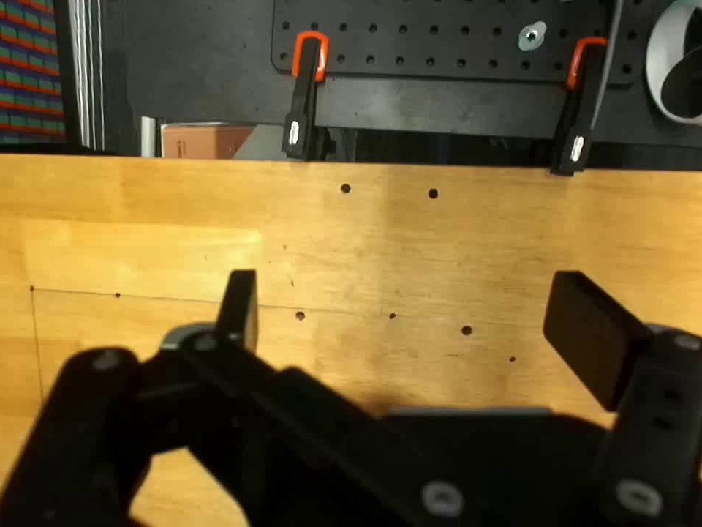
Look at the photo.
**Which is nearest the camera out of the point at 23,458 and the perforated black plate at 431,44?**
point at 23,458

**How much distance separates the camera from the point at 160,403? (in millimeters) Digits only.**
109

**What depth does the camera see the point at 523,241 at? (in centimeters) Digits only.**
50.0

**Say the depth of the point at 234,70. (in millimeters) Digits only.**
512

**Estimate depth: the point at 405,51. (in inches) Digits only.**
19.1

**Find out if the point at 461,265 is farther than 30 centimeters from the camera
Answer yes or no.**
Yes

